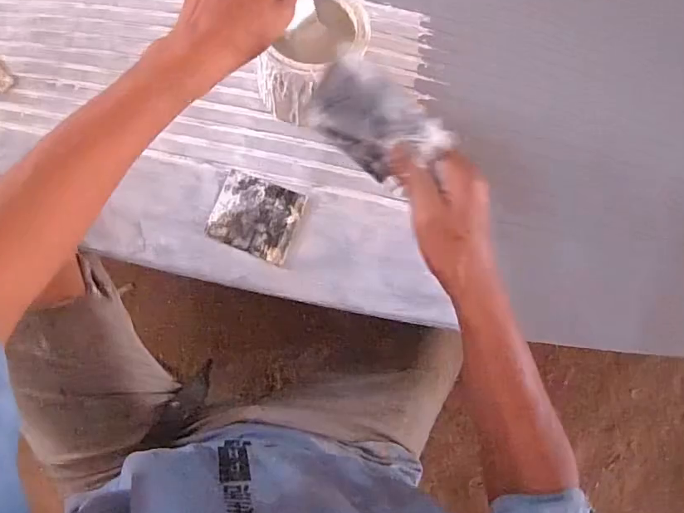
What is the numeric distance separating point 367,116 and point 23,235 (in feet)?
0.84

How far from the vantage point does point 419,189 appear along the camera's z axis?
0.35 metres

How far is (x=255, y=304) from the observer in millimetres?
803

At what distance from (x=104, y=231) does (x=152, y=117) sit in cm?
24.4

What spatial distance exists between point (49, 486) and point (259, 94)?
500 mm

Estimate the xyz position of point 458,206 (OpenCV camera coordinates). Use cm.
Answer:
(8.4, -3.4, 35.7)

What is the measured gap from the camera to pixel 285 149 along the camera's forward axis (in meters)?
0.55

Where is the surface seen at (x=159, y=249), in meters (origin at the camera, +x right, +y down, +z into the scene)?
(-0.190, -0.005, 0.510)

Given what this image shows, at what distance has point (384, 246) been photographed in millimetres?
550

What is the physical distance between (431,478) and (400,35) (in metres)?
0.72

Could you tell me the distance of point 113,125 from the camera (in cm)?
28.8

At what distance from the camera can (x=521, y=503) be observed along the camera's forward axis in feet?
1.24

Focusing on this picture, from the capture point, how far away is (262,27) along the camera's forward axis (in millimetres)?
326

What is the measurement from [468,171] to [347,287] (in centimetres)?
21.8

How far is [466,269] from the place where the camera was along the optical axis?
0.36 metres

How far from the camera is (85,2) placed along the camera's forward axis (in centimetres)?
52.8

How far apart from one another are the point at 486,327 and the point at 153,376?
0.34m

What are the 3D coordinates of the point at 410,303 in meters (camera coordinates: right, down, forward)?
(0.075, 0.051, 0.552)
